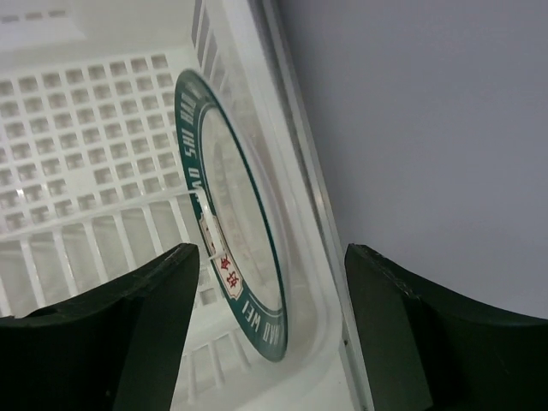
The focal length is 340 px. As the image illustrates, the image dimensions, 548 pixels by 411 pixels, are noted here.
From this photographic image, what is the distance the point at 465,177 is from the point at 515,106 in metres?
0.056

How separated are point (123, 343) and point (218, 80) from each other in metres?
0.235

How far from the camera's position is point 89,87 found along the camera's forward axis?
0.316 m

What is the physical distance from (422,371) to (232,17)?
0.220 m

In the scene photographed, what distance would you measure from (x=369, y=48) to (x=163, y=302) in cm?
27.2

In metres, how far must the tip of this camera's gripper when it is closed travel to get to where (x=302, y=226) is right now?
0.068

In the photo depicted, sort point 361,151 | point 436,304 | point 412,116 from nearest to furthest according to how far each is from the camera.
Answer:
point 436,304
point 412,116
point 361,151

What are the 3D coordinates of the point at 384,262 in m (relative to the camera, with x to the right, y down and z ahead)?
(0.038, 0.020, 0.114)

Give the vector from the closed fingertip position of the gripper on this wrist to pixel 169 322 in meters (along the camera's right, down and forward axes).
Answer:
(-0.034, 0.018, -0.039)

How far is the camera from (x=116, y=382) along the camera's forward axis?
7.5 centimetres

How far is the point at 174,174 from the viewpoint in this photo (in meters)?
0.329

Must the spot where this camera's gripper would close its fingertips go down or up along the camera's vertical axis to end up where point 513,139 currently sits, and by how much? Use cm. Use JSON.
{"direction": "up", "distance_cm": 5.7}

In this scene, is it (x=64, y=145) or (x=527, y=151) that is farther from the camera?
(x=64, y=145)

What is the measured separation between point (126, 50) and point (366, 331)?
32.9 centimetres

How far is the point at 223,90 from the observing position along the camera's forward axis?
0.265m

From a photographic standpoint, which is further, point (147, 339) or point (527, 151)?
point (527, 151)

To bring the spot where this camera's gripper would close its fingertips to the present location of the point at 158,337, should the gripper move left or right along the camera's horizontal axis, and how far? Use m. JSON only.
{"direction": "left", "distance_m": 0.034}

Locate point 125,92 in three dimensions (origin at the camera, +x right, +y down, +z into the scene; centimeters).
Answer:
(-14.1, -10.8, 32.4)

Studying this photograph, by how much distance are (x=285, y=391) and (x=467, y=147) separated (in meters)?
0.195

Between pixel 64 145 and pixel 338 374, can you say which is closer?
pixel 64 145

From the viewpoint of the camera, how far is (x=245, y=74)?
0.707ft

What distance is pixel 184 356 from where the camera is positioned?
0.980ft

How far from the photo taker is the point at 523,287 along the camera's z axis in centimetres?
20.7

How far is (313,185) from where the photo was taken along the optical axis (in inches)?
15.23

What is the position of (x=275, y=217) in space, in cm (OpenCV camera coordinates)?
(0.2, 0.6, 15.4)

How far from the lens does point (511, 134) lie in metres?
0.190

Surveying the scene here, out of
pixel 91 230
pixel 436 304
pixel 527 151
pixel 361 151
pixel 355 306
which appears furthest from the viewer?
pixel 361 151
